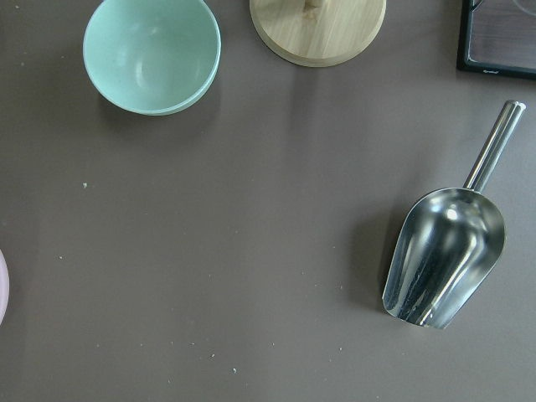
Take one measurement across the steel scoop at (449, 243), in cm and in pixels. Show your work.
Real span ≈ 23.6 cm
Edge pixels: (410, 322), (520, 102)
Apparent span = √((520 - 410)² + (322 - 102)²) = 246 px
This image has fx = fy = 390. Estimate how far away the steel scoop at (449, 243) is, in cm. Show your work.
Distance from the camera = focal length × real span / apparent span = 390 × 23.6 / 246 = 37.4 cm
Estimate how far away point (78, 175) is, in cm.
42.5
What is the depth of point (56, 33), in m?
0.438
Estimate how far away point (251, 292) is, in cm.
41.3
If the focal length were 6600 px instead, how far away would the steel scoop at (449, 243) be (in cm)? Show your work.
Distance from the camera = focal length × real span / apparent span = 6600 × 23.6 / 246 = 633.2 cm
